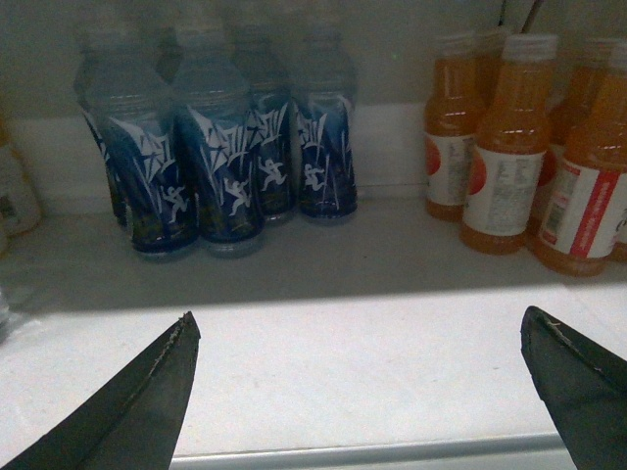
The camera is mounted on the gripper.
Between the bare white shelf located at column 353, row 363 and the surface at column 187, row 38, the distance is 30 centimeters.
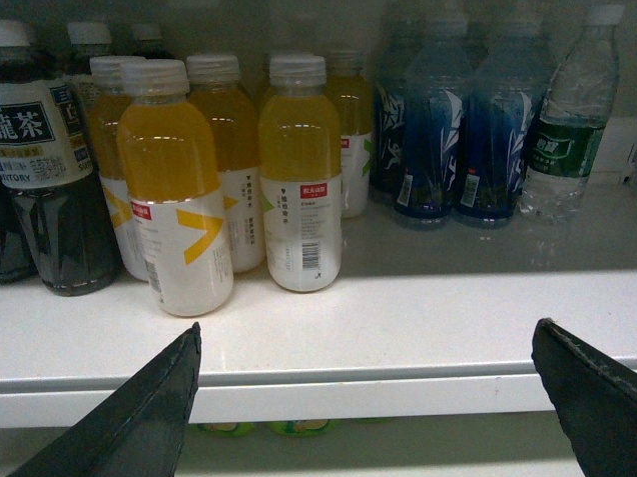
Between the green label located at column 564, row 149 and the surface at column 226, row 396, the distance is 41 centimeters.
